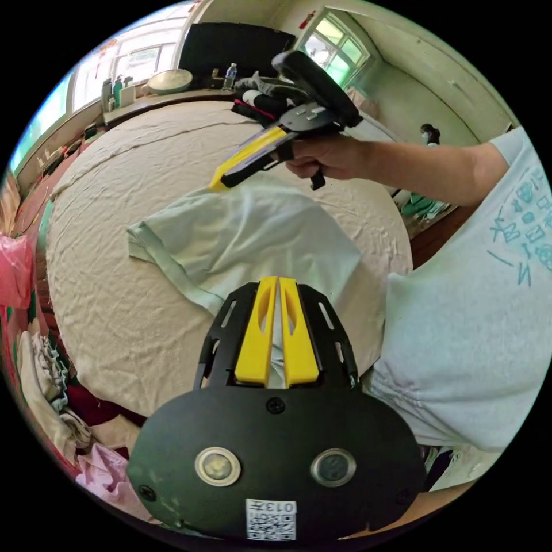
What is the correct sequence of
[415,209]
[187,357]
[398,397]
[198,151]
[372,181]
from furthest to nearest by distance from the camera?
[415,209]
[372,181]
[198,151]
[398,397]
[187,357]

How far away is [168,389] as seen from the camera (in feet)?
0.457

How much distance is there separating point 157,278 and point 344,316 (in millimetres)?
292

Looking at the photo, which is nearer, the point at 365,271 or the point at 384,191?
the point at 365,271

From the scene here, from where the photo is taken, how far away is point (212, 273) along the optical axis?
0.208m

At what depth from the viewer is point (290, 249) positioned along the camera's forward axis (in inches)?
10.11

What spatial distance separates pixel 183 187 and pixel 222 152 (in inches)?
6.77

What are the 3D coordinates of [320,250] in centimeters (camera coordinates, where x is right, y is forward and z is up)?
(7.4, 27.8, 5.3)

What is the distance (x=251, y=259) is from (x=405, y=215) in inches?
52.76

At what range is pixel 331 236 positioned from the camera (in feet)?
0.995

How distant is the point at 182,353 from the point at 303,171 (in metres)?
0.273

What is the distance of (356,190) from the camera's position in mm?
457

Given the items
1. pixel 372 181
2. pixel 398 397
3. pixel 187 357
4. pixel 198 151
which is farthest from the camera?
pixel 372 181

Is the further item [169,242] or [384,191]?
[384,191]

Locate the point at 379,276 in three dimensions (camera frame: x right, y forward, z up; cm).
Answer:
(22.9, 32.7, 0.9)

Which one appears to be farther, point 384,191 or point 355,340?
point 384,191

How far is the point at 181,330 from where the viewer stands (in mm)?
172

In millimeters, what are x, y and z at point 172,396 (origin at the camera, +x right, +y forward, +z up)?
(-129, 138, -141)

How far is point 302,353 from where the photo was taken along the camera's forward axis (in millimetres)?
70

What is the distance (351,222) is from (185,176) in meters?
0.389

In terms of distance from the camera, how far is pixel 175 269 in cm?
19.2

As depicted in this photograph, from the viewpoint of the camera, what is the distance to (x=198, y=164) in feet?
0.916

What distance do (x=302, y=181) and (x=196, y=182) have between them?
0.815ft
